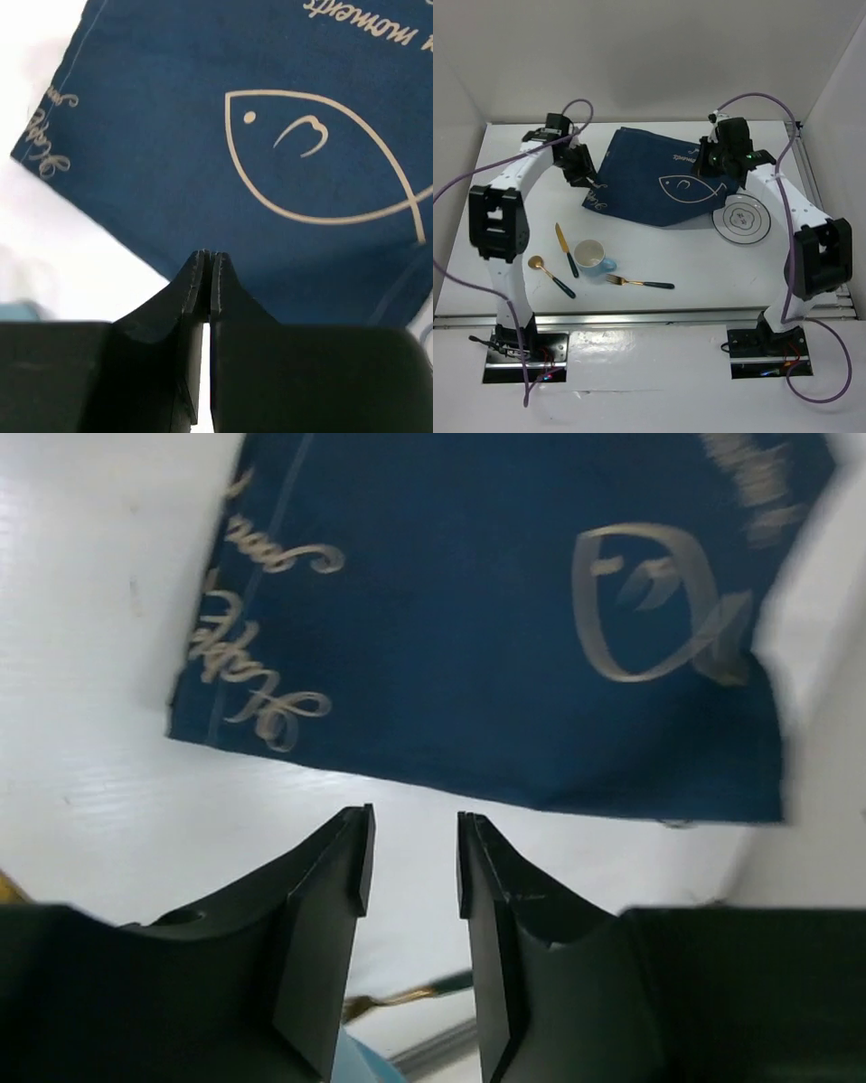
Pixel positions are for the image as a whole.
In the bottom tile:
[request] How far does the camera sit from the spot at pixel <821, 741>, in inches?
[reply] 27.4 inches.
[request] The spot at pixel <658, 946> or the mat at <515, 610>, which one's closer?
[reply] The spot at pixel <658, 946>.
[request] Camera-to-spot at pixel <440, 656> range, in inches?
[reply] 11.7 inches.
[request] What's the 3D distance the spot at pixel <419, 992> to the mat at <515, 610>, in inches?
[reply] 12.2 inches.
